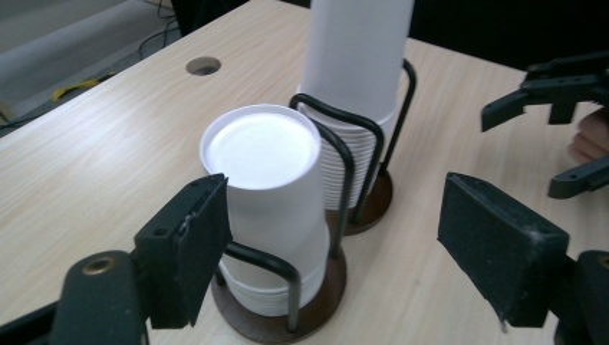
Pixel <546, 151> is at a depth of 357mm.
Pixel <164, 246> is at a depth of 64mm.
Pixel <355, 69> is at a depth of 181mm.
